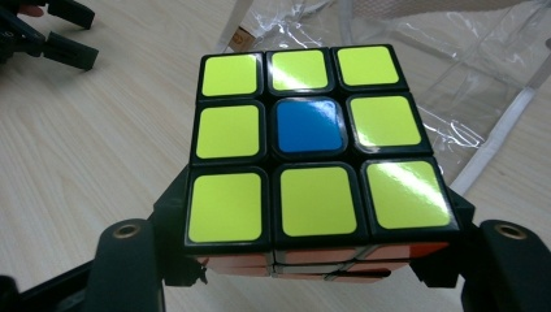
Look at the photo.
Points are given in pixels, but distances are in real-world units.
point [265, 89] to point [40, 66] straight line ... 34 centimetres.
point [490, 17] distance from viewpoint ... 35 centimetres.
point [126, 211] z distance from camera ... 20 centimetres.
